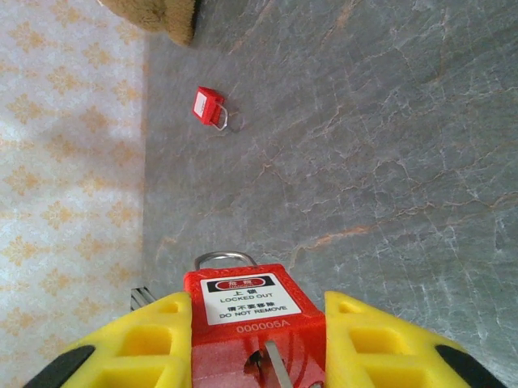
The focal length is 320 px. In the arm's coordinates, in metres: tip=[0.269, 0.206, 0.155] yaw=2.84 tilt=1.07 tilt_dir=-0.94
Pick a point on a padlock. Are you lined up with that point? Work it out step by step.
Padlock: pixel (251, 302)
Where the gripper would land if lowered vertically: (472, 268)
Error right in the image ≈ 0.004 m
Error up in the image ≈ 0.003 m
Image right, in the arm's axes = (cos(yaw), sin(yaw)) = (cos(2.84), sin(2.84)) = (-0.955, 0.297)
Image up, in the arm's axes = (-sin(yaw), cos(yaw)) = (-0.297, -0.955)
Move = error right × image right + error up × image up = 0.004 × (-0.955, 0.297) + 0.003 × (-0.297, -0.955) = (-0.005, -0.002) m
New position = tip + move = (0.269, 0.206) + (-0.005, -0.002) = (0.264, 0.204) m
Distance to move = √((-0.005)² + (-0.002)²) = 0.005 m
Lined up (within 0.02 m)? 0.005 < 0.02, so yes
